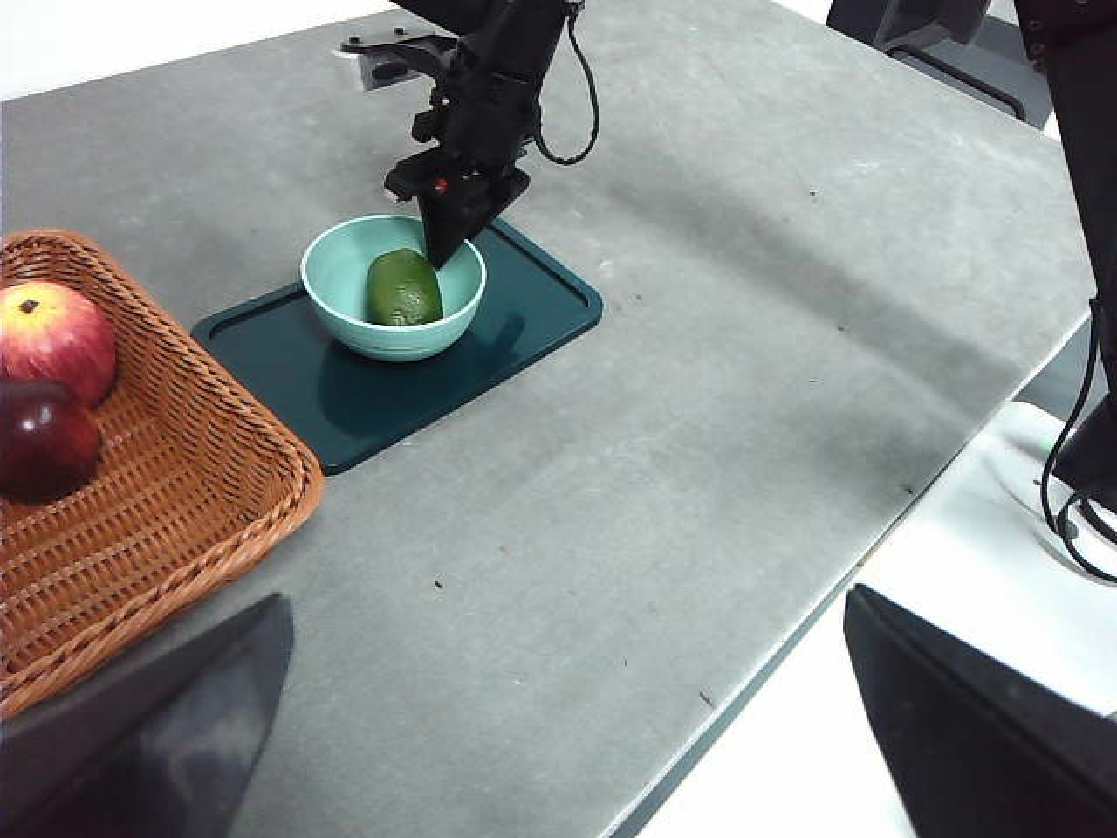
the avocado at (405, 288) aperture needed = 4.8 cm.
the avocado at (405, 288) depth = 53.4 cm.
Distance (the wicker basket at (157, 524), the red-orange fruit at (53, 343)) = 11.5 cm.
